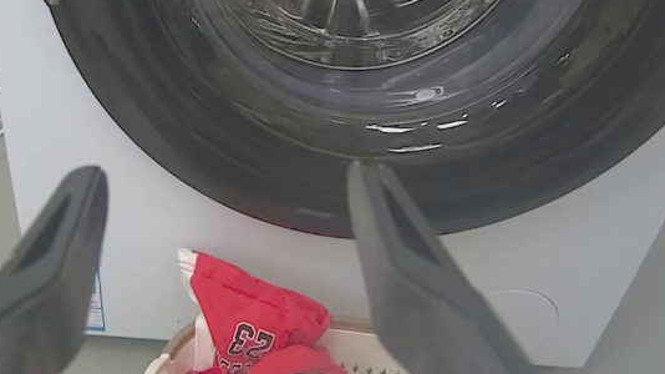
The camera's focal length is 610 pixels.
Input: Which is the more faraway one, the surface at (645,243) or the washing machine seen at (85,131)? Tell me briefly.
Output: Probably the surface at (645,243).
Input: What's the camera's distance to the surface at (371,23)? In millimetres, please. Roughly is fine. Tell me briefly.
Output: It's 523mm away.
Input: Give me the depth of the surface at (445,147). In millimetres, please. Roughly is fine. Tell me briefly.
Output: 499mm from the camera.
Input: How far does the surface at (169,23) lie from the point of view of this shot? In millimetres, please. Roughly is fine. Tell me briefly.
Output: Somewhere near 441mm.
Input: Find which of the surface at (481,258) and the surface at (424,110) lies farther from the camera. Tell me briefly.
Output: The more distant is the surface at (481,258).
